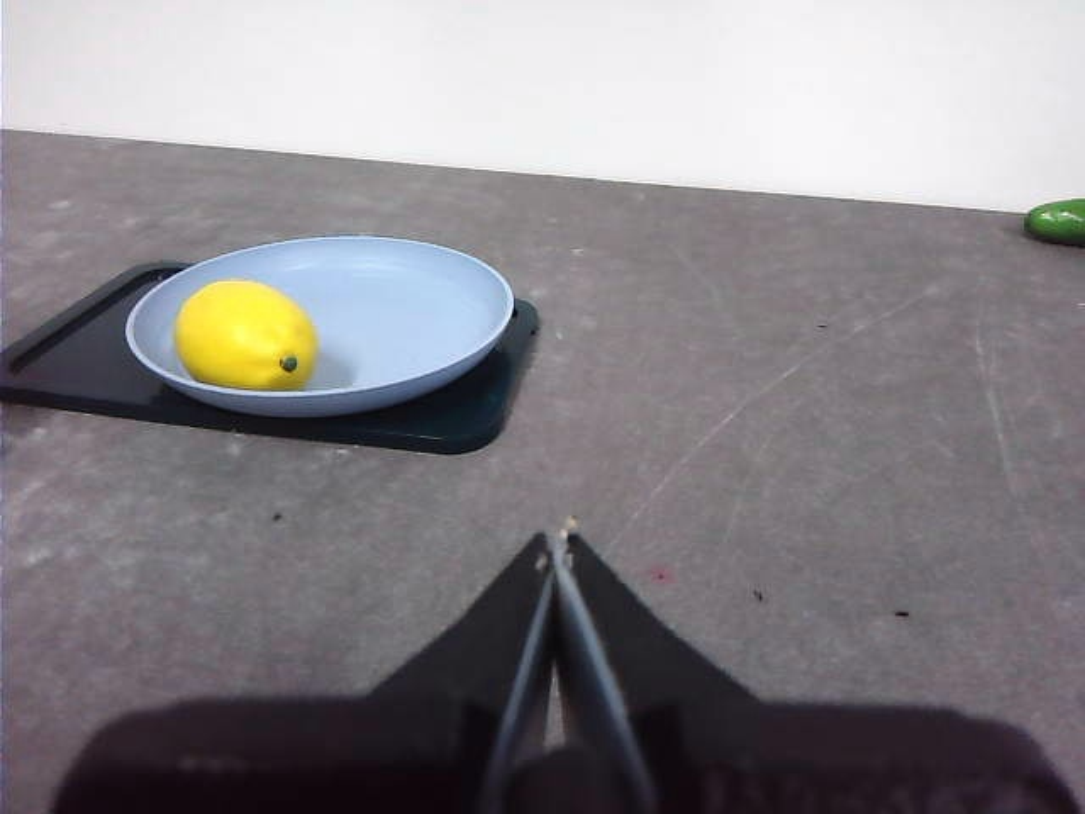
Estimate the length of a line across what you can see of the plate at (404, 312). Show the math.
Actual size ≈ 18.8 cm
Edge pixels: (128, 340), (510, 313)
Size in pixels = √((510 - 128)² + (340 - 313)²) = 383 px
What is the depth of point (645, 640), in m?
0.09
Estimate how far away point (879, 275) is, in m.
0.56
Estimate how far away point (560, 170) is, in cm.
74.3
